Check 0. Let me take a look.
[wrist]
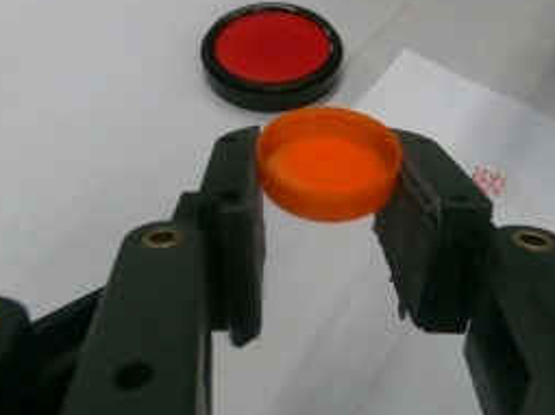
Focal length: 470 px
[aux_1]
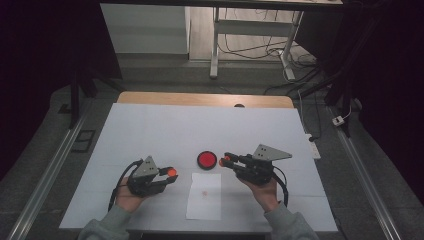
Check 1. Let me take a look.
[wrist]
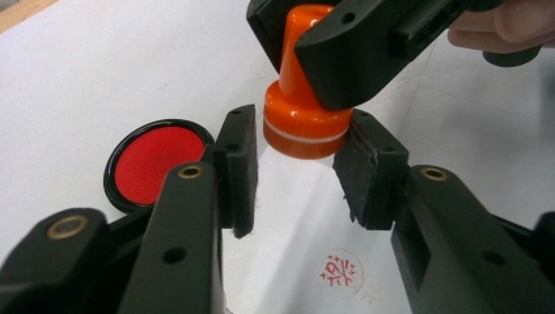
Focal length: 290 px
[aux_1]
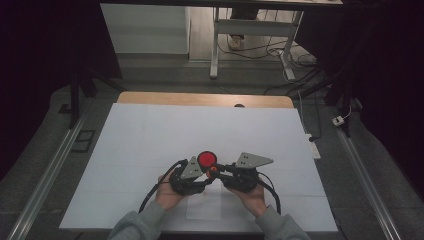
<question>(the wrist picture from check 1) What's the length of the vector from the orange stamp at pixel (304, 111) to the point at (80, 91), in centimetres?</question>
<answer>Around 23.3cm.</answer>
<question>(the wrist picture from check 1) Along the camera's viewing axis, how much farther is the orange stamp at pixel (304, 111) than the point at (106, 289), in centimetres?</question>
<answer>Around 2.2cm.</answer>
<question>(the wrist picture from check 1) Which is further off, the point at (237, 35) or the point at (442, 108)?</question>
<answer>The point at (237, 35).</answer>
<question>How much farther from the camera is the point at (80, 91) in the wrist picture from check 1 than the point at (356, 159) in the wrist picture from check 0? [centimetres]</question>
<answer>14.9cm.</answer>
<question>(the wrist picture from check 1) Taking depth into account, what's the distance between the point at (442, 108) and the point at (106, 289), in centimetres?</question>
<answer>Around 21.6cm.</answer>
